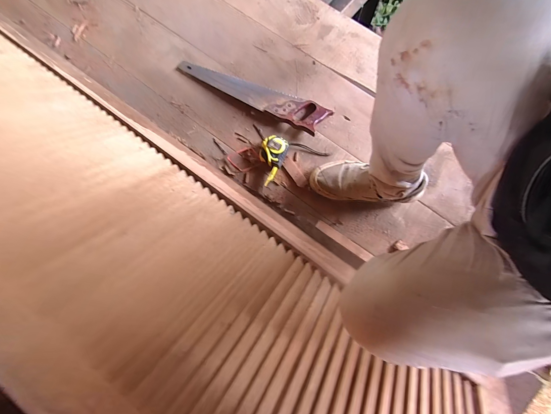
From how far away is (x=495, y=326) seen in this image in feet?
0.958

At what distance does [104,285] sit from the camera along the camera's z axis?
0.393 meters

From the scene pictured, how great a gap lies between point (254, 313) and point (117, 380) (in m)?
0.215

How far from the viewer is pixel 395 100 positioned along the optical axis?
0.331m

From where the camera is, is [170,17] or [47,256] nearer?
[47,256]

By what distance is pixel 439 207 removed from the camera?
661mm

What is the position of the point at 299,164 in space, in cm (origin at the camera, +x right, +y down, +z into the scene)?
(6.8, -11.9, 69.8)

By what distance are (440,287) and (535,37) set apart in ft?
0.933

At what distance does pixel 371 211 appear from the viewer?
2.168 ft

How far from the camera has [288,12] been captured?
0.816 meters

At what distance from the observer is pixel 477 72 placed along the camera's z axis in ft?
0.836

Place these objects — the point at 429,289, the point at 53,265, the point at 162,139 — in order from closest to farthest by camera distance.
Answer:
the point at 429,289 < the point at 53,265 < the point at 162,139

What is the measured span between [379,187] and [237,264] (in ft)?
1.172

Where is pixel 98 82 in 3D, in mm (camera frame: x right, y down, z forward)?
(-520, -365, 749)

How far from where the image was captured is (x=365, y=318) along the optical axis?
34.4cm

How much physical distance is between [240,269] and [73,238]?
0.291 meters

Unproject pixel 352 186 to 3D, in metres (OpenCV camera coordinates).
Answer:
(0.192, -0.050, 0.617)

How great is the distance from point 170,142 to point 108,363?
515 millimetres

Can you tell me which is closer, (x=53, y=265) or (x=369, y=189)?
(x=53, y=265)

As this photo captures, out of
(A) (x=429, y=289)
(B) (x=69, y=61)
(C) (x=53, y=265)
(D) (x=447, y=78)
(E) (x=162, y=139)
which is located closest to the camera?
(D) (x=447, y=78)

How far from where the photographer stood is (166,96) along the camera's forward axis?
2.461 feet

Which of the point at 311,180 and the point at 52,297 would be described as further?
the point at 311,180

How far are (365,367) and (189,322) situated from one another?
327mm
